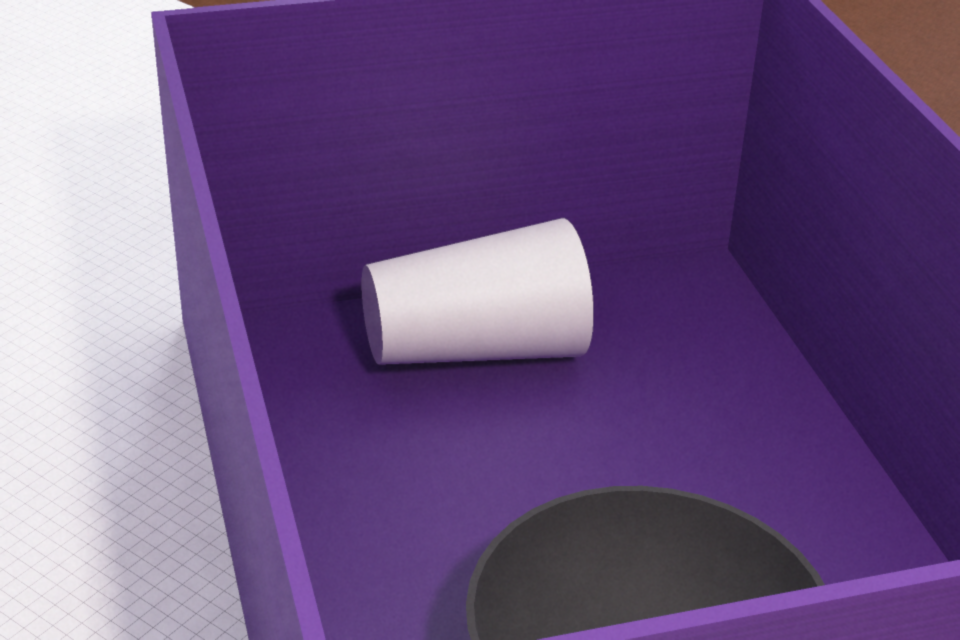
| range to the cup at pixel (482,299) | 73.6 centimeters. |
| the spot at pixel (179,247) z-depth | 73.9 centimeters. |
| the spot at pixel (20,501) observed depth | 69.7 centimeters. |
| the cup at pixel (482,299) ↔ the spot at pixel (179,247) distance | 14.3 centimeters. |
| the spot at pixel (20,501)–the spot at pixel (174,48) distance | 21.1 centimeters. |
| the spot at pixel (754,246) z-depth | 83.3 centimeters. |
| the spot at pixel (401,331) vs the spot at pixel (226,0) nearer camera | The spot at pixel (401,331). |
